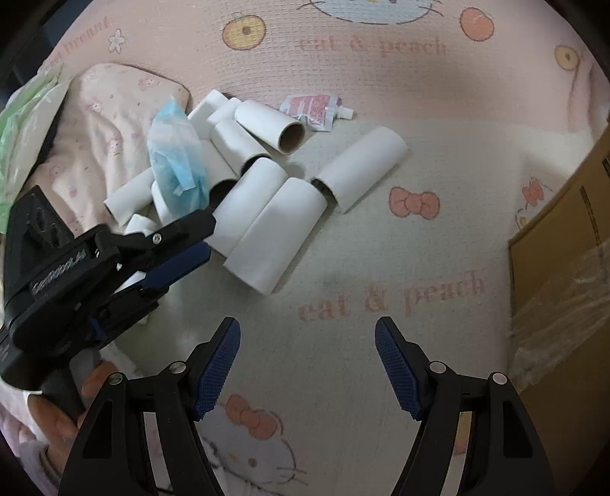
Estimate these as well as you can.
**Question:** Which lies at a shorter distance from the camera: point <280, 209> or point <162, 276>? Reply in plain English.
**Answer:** Point <162, 276>, I think.

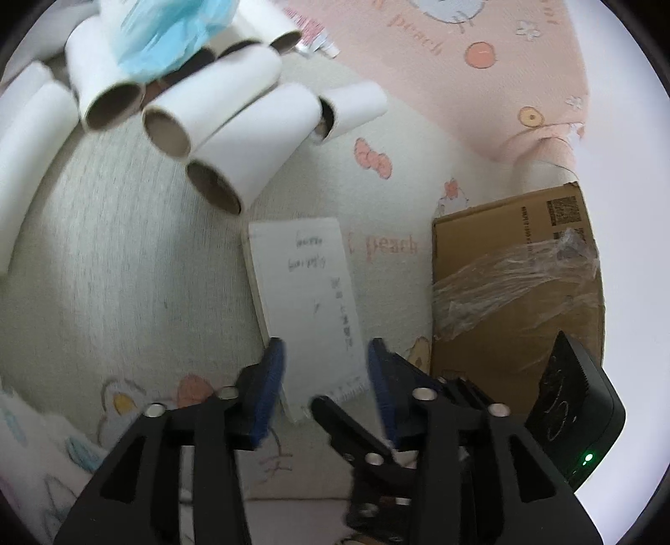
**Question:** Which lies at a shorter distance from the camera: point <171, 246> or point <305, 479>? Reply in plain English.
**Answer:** Point <171, 246>, I think.

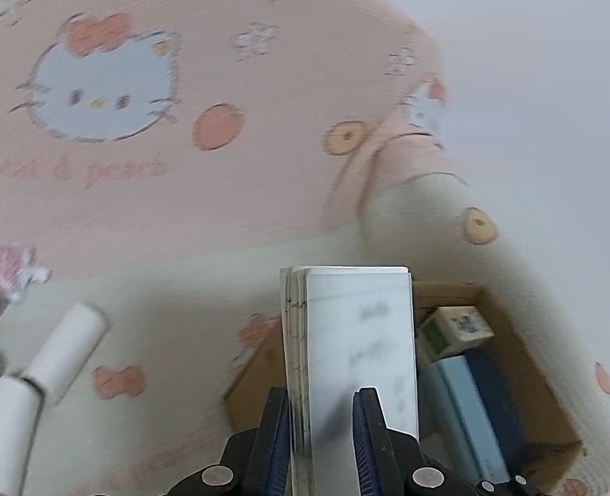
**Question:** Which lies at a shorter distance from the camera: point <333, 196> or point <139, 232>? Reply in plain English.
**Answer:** Point <139, 232>, I think.

